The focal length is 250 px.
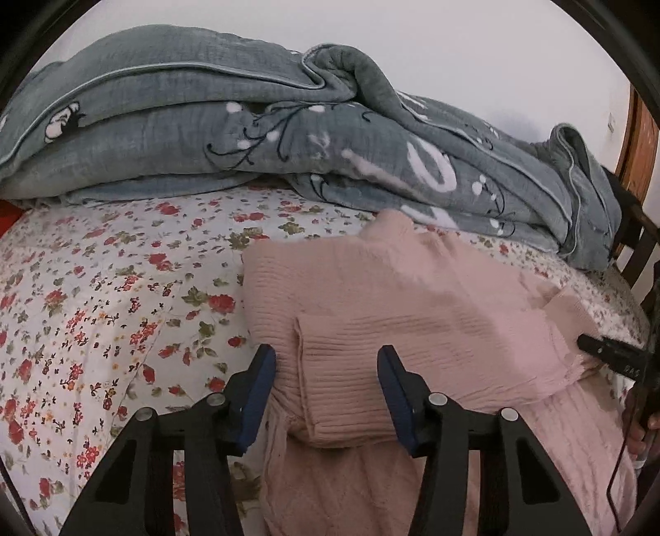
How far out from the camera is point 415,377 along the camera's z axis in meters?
0.089

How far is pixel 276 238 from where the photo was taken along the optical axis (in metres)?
0.254

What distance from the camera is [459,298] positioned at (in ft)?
0.695

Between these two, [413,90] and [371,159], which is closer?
[371,159]

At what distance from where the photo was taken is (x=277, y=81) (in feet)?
0.791

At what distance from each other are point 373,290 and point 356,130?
0.201m

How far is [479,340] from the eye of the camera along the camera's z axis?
0.168m

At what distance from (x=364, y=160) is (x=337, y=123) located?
2.24 inches

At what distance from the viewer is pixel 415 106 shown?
36.8 cm

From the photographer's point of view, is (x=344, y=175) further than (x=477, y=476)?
Yes

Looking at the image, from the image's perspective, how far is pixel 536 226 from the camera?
1.270 ft

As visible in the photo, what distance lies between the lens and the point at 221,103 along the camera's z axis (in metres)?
0.221

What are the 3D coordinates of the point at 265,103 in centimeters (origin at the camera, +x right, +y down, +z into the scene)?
(-7.5, -22.6, 24.6)

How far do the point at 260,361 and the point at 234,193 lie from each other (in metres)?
0.280

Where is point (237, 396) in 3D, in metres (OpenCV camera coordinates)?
(-0.030, 0.037, 0.077)

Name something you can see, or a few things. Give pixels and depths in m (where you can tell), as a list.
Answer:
- floral bedsheet (103, 289)
- bulky grey blanket (289, 136): 0.255 m
- pink ribbed knit garment (413, 313): 0.176 m

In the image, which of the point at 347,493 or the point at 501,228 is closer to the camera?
the point at 347,493

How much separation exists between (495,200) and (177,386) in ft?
1.531
